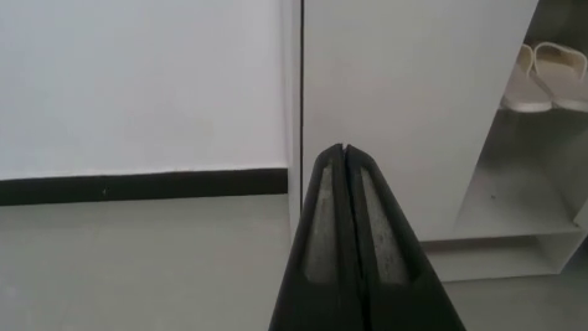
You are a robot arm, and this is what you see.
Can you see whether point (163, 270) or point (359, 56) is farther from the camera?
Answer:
Point (163, 270).
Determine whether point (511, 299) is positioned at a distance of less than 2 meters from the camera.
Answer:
Yes.
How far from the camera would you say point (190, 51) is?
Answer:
0.811 meters.
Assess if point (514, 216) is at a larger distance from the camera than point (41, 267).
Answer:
No.
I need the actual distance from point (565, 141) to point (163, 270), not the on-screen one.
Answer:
0.895 meters.
